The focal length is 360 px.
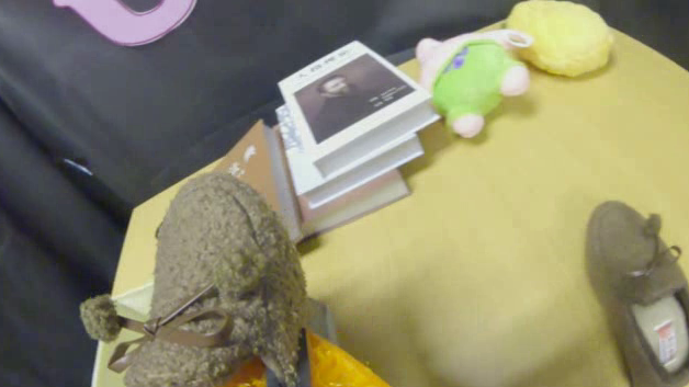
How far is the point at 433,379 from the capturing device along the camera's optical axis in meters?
0.30

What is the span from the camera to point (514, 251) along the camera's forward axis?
0.36 m

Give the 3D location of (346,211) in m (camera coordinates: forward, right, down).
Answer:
(0.461, 0.003, 0.026)

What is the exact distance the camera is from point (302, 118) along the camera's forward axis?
47.8cm

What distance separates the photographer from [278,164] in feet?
1.61

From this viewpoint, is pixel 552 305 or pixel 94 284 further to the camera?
pixel 94 284

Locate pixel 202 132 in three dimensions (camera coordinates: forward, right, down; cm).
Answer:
(84.6, -35.4, -18.0)

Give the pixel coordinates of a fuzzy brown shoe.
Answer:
(223, 284)

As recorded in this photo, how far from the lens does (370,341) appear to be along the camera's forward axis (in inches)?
13.79

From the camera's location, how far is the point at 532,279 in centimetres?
32.6

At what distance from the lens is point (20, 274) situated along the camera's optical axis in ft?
1.75

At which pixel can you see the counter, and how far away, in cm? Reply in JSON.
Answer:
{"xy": [494, 250], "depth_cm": 36.6}

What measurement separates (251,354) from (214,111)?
32.29 inches

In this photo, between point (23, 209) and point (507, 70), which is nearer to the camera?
point (507, 70)

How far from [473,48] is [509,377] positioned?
439 mm

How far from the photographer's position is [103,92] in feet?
2.31

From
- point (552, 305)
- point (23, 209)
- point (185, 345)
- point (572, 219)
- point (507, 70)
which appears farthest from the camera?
point (23, 209)

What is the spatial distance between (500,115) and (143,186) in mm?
909

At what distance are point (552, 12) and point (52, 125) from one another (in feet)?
3.71
